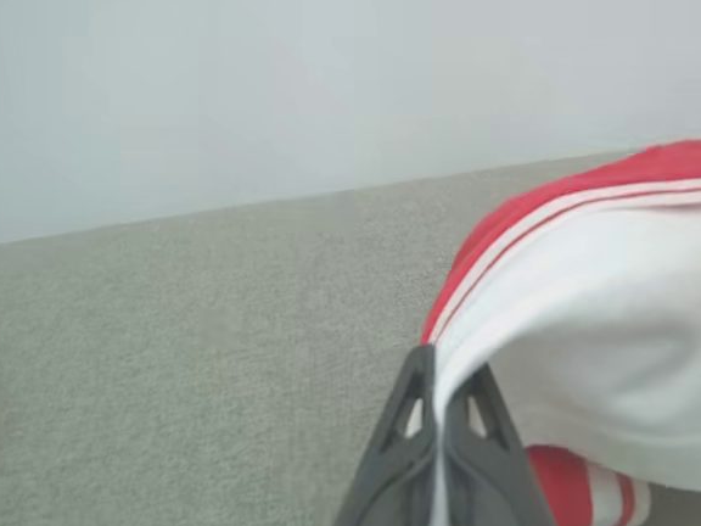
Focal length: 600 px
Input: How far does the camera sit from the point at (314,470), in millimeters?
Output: The camera is 192 mm from the point at (314,470).
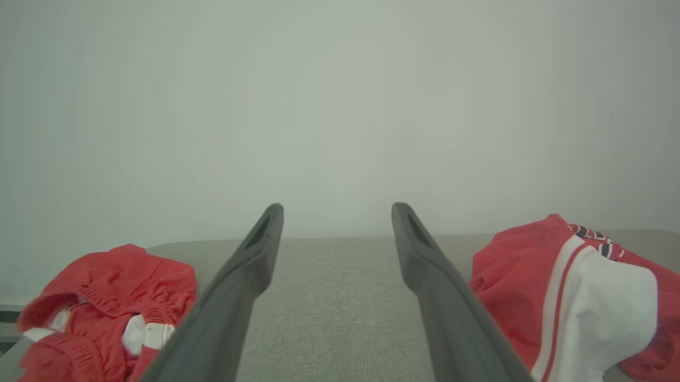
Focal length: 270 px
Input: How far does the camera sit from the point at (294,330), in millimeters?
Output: The camera is 267 mm from the point at (294,330).
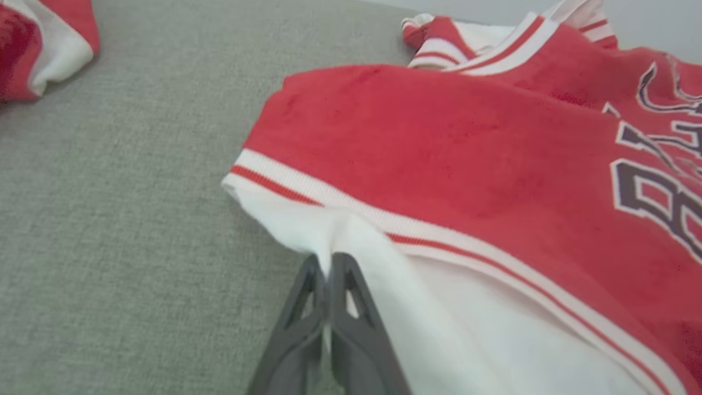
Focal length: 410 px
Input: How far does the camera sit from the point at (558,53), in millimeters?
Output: The camera is 196 mm from the point at (558,53).
